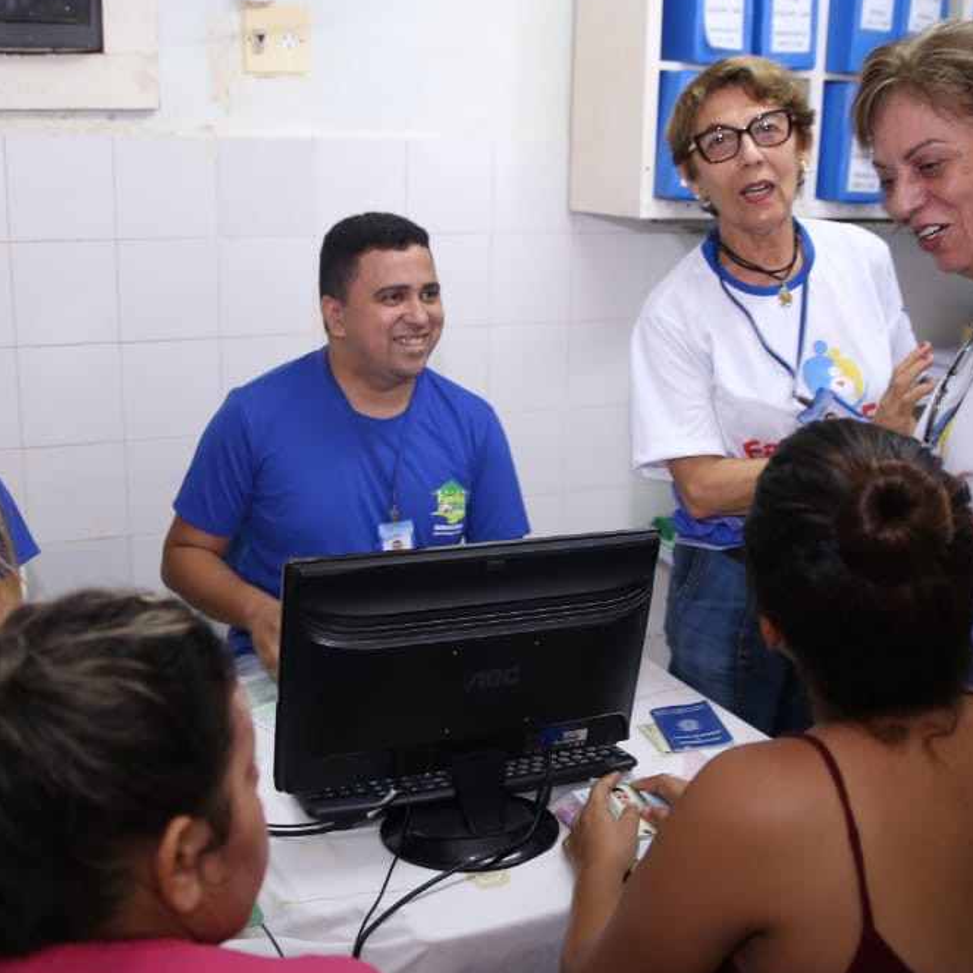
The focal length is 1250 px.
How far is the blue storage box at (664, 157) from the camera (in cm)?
285.0
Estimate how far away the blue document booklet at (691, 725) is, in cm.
183.8
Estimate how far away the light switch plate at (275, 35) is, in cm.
279.3
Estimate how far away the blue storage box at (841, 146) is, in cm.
299.0
